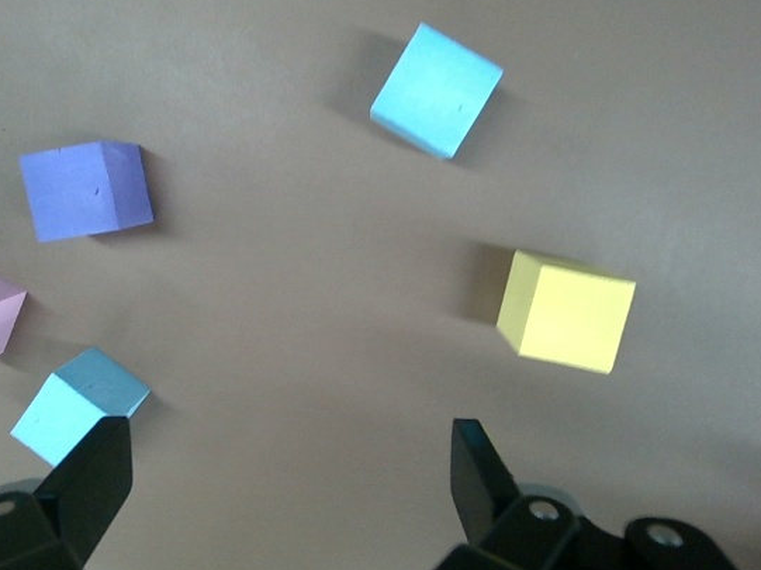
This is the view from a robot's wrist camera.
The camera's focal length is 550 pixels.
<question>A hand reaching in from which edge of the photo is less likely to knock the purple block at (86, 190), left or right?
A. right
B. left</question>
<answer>A. right</answer>
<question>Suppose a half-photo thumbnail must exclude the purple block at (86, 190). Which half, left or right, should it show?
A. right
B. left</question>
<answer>A. right</answer>
